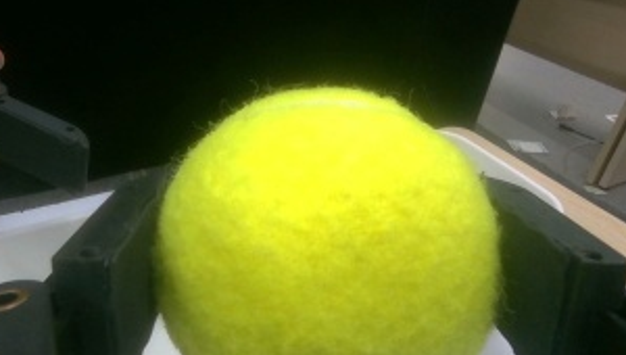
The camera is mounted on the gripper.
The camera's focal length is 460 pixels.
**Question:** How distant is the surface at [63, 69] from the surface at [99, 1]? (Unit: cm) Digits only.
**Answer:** 15.0

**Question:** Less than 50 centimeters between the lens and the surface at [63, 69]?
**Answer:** no

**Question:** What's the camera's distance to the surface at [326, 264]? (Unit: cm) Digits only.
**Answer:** 6.4

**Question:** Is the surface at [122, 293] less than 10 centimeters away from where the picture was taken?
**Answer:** yes

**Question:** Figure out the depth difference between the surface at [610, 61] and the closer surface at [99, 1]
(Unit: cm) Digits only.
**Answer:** 78.5

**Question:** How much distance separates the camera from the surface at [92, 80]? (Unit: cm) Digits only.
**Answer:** 83.6

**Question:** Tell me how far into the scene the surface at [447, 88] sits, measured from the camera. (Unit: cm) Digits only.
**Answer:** 131.9

